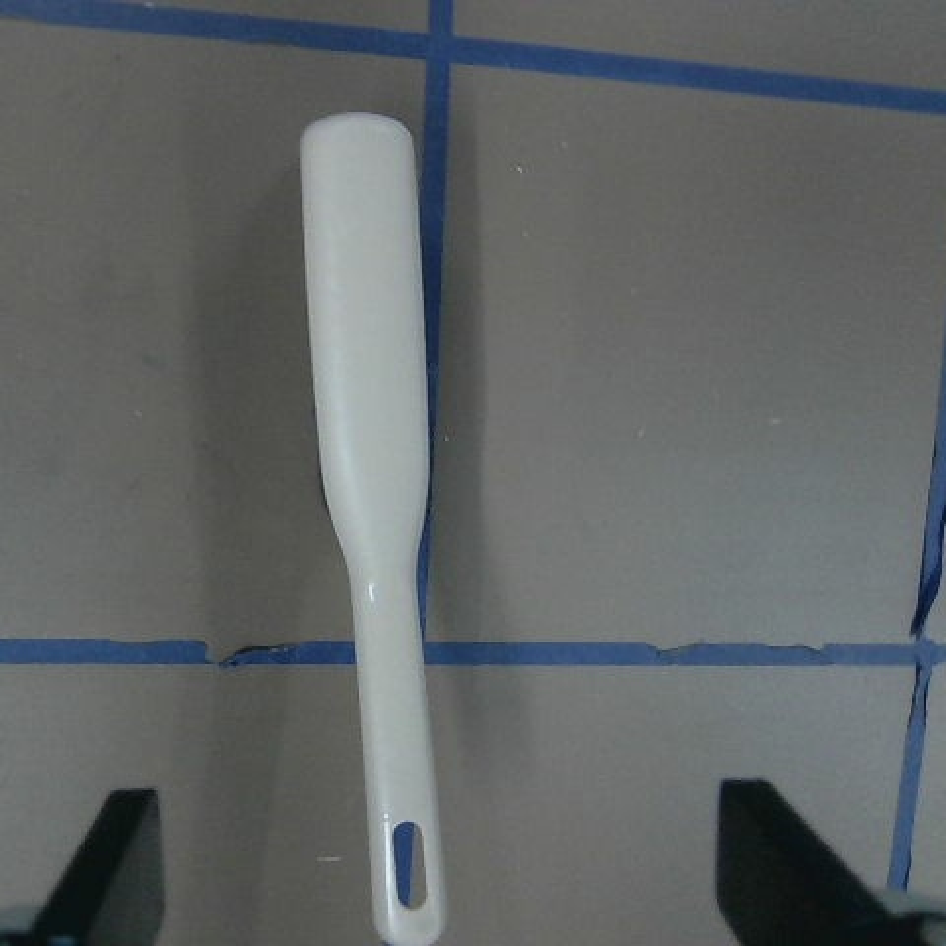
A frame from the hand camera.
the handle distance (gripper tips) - 21.0 cm
